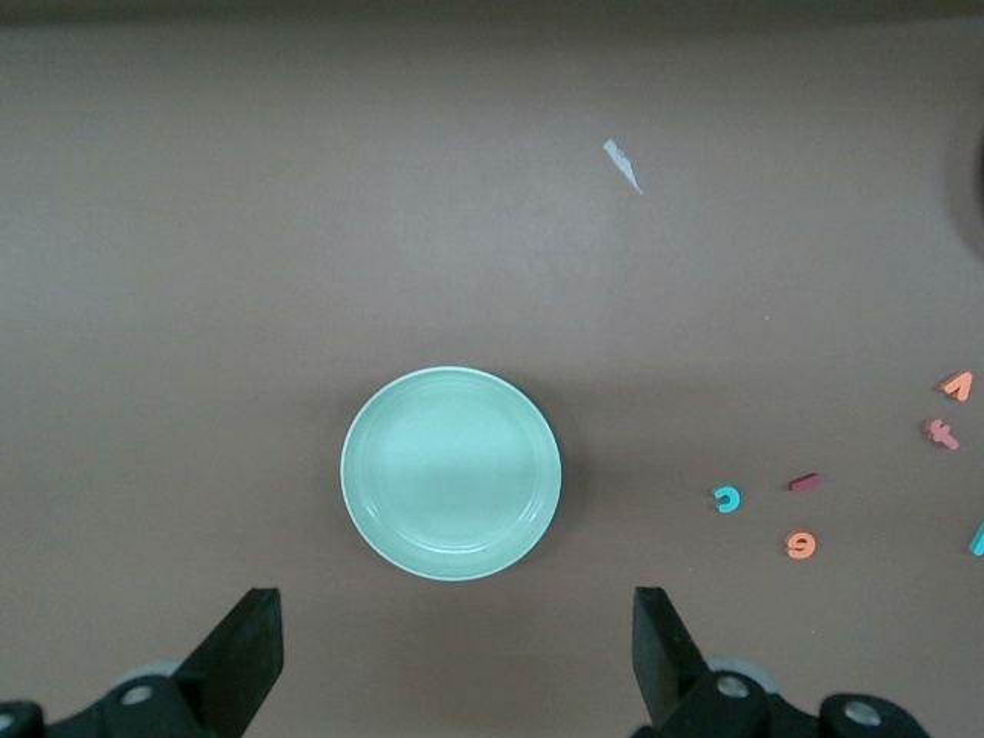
Tell me whether the jaws would still fall short of the green plate seen at x=451, y=474 once pushed 60 cm along their axis. Return a boolean.
Answer:
False
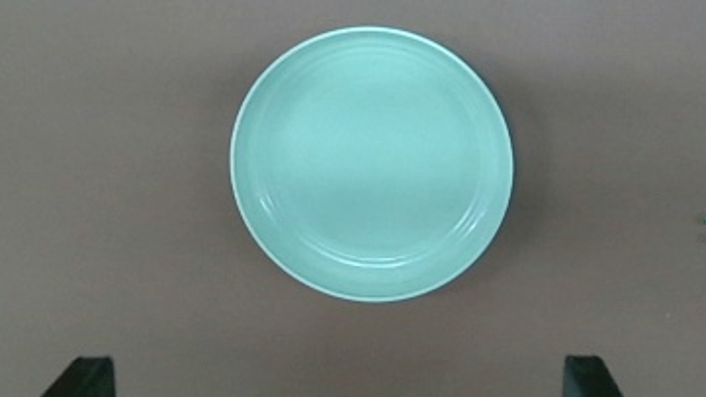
Tell me whether the jaws would still fall short of the green plate seen at x=370, y=167 once pushed 60 cm along their axis. Return a boolean.
Answer:
False
